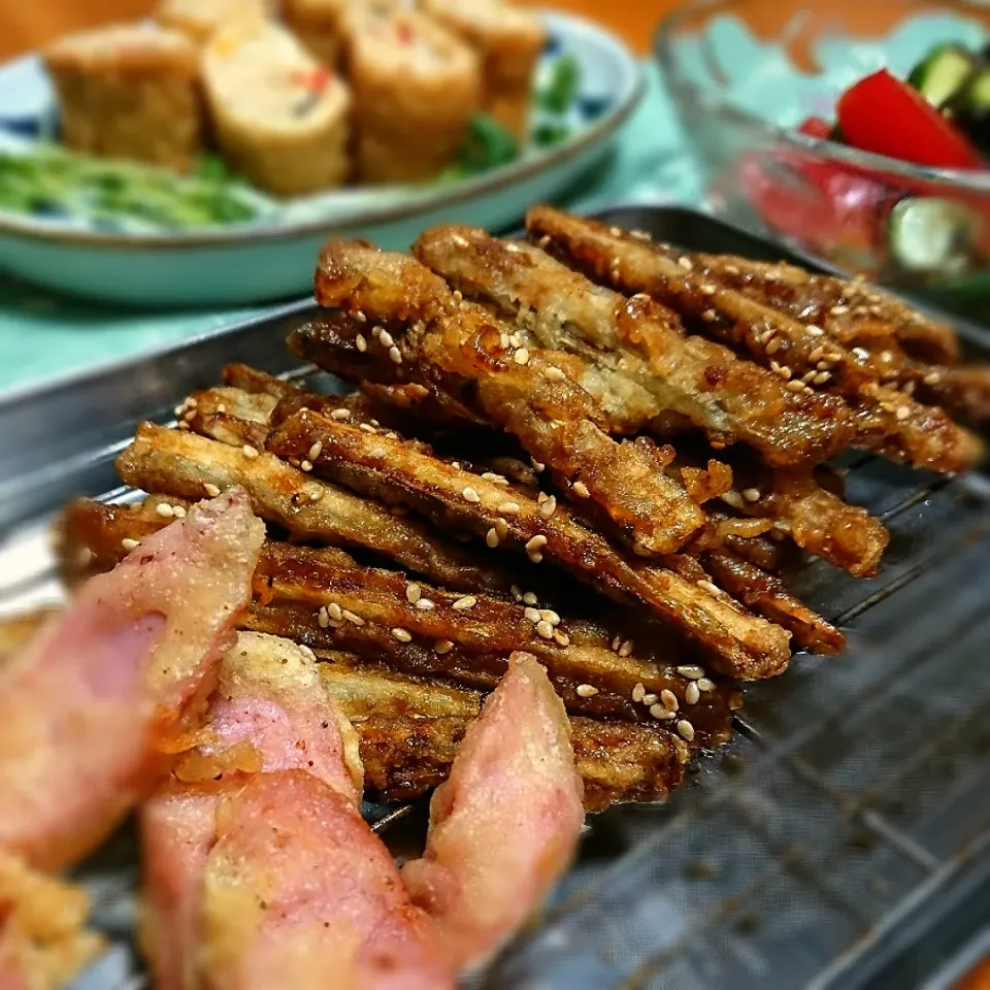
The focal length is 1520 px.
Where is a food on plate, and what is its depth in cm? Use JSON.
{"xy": [492, 826], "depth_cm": 21.2}
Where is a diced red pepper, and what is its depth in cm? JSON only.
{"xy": [901, 125], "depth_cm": 32.1}
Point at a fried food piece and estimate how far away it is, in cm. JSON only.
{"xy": [430, 629], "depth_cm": 23.1}
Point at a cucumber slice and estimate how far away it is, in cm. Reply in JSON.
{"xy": [932, 235], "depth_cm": 34.2}
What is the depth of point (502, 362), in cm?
23.6
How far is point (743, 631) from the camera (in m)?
0.23
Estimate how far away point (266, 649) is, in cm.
22.4
